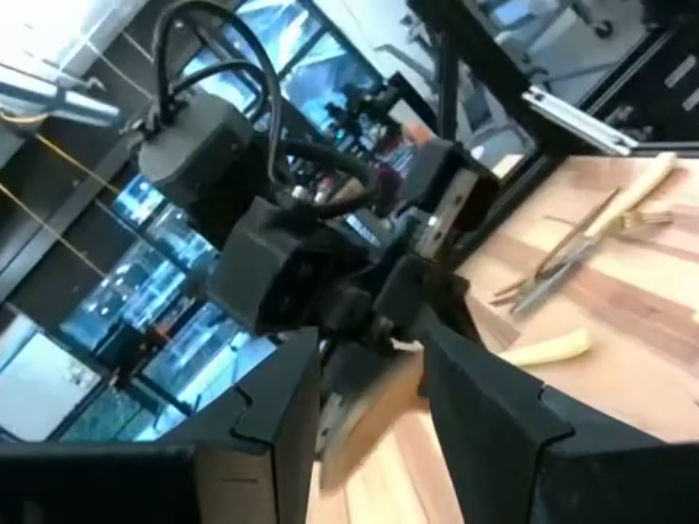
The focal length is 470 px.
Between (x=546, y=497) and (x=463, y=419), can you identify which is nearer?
(x=546, y=497)

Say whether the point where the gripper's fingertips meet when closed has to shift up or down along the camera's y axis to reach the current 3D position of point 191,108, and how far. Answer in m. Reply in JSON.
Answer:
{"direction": "up", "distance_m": 0.101}

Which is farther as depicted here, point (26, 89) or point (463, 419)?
point (26, 89)

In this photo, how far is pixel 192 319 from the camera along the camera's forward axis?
365.6 centimetres

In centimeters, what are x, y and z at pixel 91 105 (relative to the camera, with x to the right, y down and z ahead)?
(-187.2, -113.4, 332.5)

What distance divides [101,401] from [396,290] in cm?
405.1

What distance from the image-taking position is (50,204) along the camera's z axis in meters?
3.536

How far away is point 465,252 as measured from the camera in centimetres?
66.2

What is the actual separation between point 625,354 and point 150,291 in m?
3.726

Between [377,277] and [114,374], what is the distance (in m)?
3.918

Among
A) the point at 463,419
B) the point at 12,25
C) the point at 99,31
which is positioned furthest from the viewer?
the point at 99,31

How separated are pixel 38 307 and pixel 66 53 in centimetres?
191.8

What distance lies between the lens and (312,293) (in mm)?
227

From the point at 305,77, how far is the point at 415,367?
12.389 ft

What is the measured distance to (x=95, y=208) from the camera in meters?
3.522

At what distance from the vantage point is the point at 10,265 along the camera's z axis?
3.487 m

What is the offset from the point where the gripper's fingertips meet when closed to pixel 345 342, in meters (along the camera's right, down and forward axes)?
(-0.007, 0.020, 0.123)

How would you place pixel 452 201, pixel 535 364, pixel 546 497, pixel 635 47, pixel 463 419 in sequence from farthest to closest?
pixel 635 47, pixel 535 364, pixel 452 201, pixel 463 419, pixel 546 497

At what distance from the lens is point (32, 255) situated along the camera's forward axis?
3.513 meters

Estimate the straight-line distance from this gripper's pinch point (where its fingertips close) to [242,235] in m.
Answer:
0.115

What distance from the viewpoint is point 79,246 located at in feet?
11.583

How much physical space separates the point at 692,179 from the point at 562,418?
0.474 meters

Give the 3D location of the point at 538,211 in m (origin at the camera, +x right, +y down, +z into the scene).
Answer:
(0.237, -0.063, 0.605)

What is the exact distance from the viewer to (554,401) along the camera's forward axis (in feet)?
0.232

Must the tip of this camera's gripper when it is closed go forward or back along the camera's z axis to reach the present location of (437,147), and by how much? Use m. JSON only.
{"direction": "forward", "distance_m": 0.110}

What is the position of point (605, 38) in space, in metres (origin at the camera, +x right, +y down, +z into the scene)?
(1.624, -1.423, 3.061)
